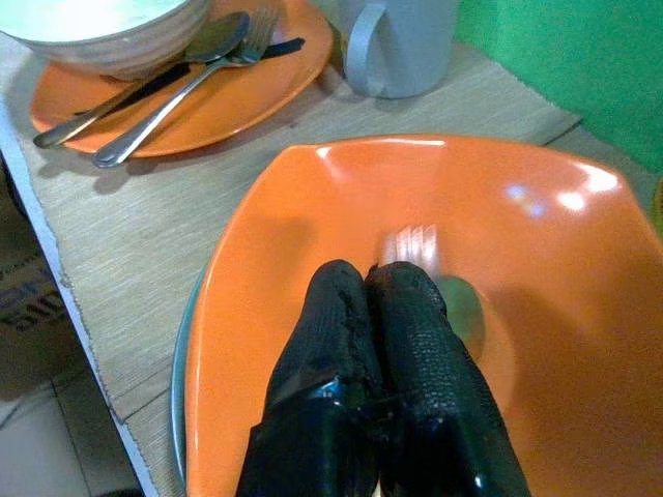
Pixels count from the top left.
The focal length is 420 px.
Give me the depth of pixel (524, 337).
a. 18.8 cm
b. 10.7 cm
a.
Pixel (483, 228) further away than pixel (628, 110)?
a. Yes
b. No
b.
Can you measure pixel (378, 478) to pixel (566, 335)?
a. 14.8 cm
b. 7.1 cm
a.
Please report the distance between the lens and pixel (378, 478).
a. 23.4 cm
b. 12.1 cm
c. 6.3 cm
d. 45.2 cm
c.
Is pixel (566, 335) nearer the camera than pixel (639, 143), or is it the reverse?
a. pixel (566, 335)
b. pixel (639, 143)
a.
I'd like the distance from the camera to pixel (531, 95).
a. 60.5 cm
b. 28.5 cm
b.
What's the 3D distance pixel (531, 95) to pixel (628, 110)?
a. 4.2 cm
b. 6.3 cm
b.
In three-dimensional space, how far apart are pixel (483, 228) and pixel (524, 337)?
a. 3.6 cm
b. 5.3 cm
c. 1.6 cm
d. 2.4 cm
b.
